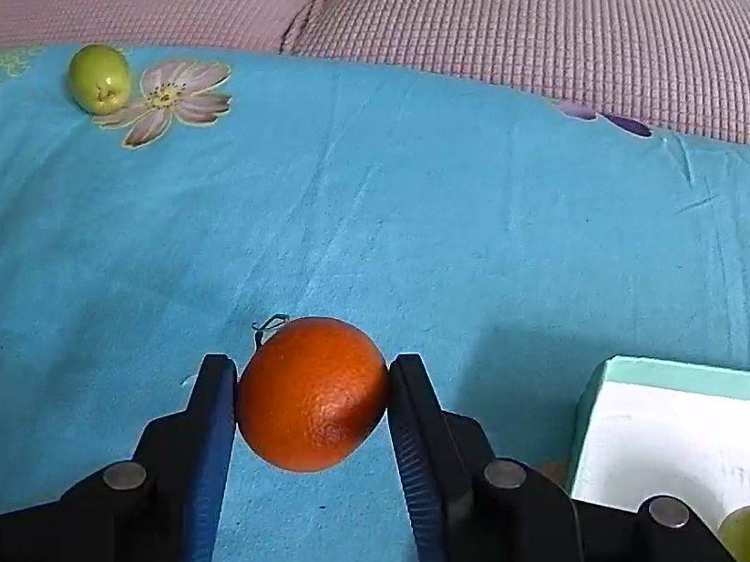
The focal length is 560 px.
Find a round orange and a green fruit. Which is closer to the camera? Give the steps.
Round orange: at (316, 383), depth ≈ 11.1 cm
Green fruit: at (98, 76), depth ≈ 30.3 cm
Comparison: 11.1 < 30.3
Closer: round orange
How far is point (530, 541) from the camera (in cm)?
6.4
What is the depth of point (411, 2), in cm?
38.5
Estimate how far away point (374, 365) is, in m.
0.12
